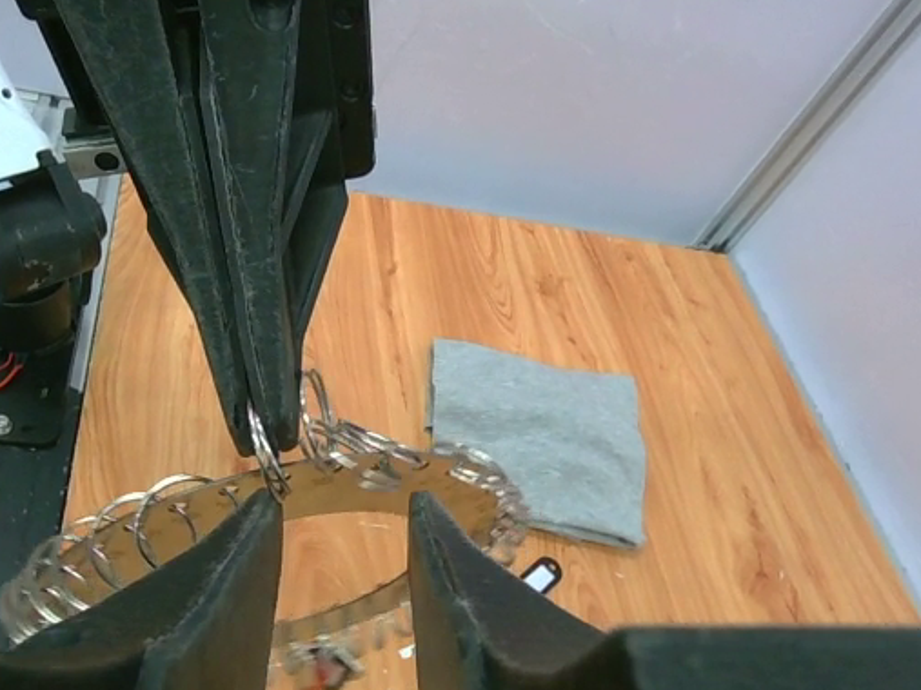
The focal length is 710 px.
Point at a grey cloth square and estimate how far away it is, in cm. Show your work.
Pixel: (564, 433)
Edges: (428, 421), (644, 466)
Span in the image = √((644 − 428)² + (466 − 421)²) = 221 px
Physical span ≈ 18.5 cm
Depth = focal length × physical span ÷ span in the image = 710 × 18.5 ÷ 221 = 59.4 cm
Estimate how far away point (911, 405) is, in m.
0.664
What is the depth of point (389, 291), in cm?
67.0
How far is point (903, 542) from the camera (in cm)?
65.2
